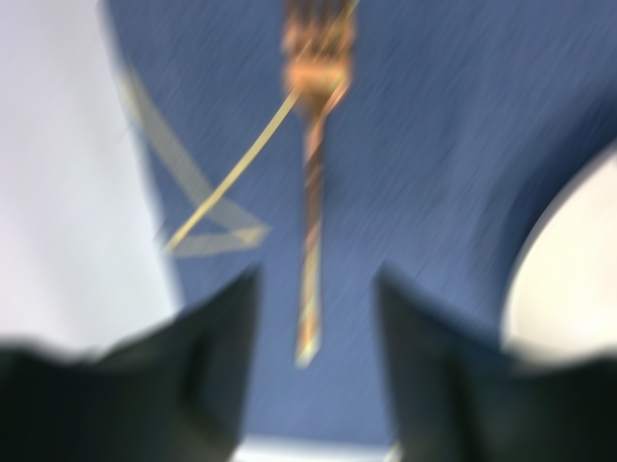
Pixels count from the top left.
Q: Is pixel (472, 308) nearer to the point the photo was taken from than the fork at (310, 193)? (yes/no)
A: no
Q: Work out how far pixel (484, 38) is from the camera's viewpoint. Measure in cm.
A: about 13.5cm
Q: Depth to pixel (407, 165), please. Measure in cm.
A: about 16.3cm
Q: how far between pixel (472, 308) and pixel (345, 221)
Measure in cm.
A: about 8.8cm
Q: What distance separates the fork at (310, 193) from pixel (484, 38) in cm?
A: about 9.0cm
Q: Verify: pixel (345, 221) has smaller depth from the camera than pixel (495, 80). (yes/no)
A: no
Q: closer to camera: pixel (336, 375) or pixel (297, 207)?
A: pixel (297, 207)
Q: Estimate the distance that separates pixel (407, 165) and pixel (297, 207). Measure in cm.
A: about 5.4cm
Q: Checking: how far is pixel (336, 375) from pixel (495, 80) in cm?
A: about 18.6cm
